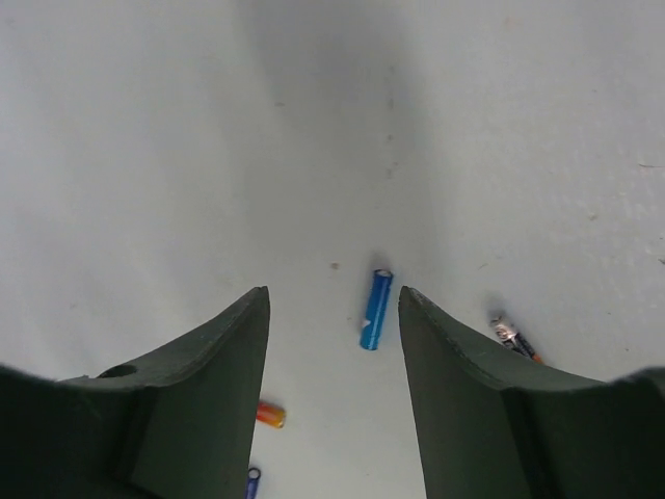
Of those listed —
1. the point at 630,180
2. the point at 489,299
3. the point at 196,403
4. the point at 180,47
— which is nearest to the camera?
the point at 196,403

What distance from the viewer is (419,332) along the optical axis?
11.9cm

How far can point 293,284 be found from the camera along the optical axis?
0.751ft

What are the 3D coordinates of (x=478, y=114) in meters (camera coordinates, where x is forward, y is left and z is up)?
(0.174, -0.061, 0.059)

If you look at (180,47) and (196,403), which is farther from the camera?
(180,47)

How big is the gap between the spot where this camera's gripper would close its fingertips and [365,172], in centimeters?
7.5

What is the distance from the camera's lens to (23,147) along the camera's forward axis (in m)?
0.275

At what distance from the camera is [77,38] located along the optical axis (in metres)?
0.236

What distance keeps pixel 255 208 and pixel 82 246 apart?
0.146 metres

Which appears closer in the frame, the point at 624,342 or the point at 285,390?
the point at 624,342

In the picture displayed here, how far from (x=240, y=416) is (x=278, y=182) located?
0.133 meters

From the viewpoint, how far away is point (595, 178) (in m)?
0.165

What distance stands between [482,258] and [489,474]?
5.19 inches

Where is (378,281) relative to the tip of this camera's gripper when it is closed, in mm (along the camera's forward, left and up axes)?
(55, -22, 2)

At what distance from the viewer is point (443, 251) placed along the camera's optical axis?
19.5 centimetres

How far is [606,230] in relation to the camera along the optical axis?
16.9 centimetres

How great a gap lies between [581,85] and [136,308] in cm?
28.3

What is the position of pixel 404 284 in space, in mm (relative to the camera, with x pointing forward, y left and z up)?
(206, -34, -16)

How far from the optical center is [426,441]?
0.360 ft

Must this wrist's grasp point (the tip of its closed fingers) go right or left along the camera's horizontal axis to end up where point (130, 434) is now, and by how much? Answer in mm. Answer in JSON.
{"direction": "left", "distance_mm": 26}

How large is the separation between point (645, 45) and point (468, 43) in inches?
2.50

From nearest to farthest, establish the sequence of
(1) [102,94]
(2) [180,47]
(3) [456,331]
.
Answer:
1. (3) [456,331]
2. (2) [180,47]
3. (1) [102,94]

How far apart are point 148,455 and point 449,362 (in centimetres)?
6.0

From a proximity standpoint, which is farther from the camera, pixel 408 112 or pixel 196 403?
pixel 408 112

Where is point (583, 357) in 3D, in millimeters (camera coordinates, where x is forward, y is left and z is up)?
(185, -113, -48)

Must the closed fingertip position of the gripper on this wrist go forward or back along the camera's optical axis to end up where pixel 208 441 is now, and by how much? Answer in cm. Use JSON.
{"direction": "back", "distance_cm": 6.6}

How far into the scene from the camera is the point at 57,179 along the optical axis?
272 mm
